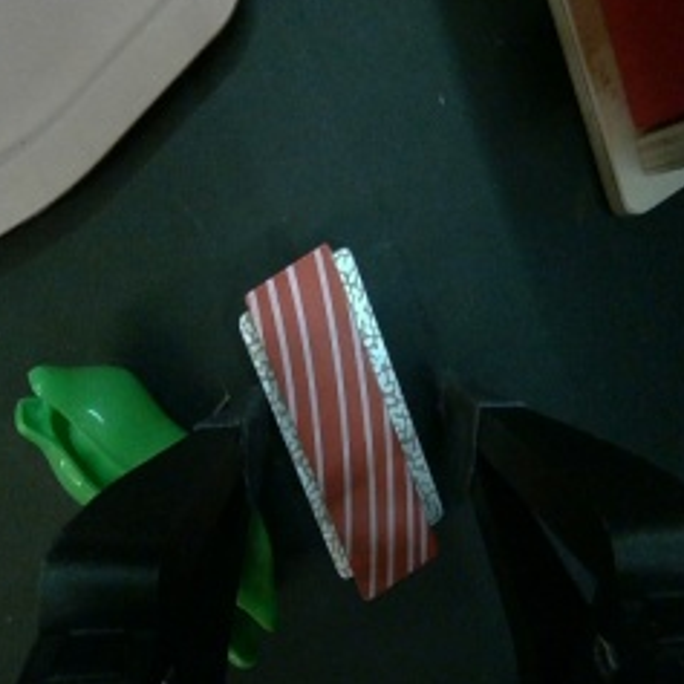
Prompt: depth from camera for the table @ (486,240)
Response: 16.0 centimetres.

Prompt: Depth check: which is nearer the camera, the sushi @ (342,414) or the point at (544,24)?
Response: The sushi @ (342,414).

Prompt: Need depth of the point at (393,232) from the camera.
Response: 15.8 centimetres.

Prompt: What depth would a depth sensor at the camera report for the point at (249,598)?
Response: 13.2 centimetres.

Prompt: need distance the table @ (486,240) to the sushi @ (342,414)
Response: 7.2 centimetres.

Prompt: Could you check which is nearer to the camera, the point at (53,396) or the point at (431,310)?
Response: The point at (53,396).

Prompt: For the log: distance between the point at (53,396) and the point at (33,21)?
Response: 9.3 centimetres.

